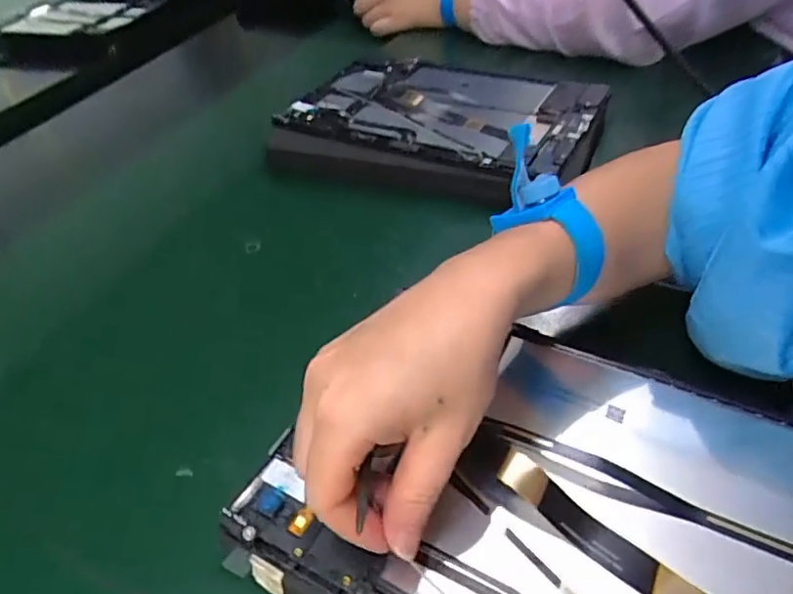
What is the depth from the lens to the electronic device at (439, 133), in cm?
46.5
